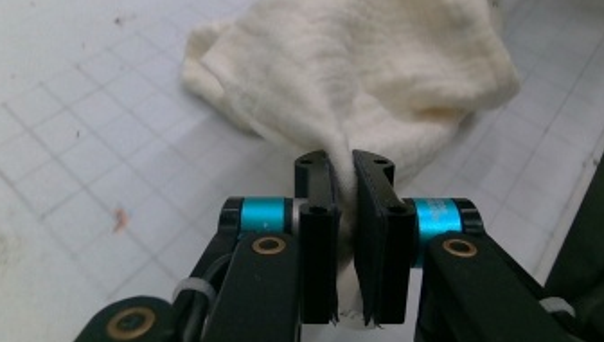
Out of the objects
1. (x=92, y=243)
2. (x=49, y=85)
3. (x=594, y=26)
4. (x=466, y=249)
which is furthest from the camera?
(x=594, y=26)

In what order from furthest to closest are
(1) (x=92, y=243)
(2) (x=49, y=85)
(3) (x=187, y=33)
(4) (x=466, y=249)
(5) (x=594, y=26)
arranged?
(5) (x=594, y=26) → (3) (x=187, y=33) → (2) (x=49, y=85) → (1) (x=92, y=243) → (4) (x=466, y=249)

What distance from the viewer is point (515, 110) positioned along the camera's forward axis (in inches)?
8.30

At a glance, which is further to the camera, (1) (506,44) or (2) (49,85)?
(1) (506,44)

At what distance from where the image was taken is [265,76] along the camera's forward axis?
149mm

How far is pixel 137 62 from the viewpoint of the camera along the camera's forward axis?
215mm

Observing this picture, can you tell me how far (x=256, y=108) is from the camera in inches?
6.04

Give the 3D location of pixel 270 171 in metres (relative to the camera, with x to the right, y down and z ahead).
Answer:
(-0.014, 0.000, 0.179)

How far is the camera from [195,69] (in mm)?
205

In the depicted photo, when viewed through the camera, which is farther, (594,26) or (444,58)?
(594,26)

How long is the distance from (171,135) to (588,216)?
296 millimetres

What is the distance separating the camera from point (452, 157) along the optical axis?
0.190m

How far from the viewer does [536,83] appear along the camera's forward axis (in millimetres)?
224

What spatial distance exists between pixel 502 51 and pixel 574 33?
13.5 centimetres

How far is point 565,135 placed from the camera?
0.202 metres

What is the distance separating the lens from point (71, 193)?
6.57 inches

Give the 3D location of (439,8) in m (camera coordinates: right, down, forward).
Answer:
(0.060, -0.071, 0.168)

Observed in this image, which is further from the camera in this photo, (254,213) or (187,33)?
(187,33)

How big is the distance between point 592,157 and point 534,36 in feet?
0.315

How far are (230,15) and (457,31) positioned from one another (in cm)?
14.0

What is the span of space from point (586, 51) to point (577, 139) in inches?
3.23

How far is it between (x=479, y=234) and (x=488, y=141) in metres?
0.135

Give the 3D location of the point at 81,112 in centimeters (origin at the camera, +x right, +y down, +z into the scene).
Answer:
(-10.9, -2.9, 19.3)
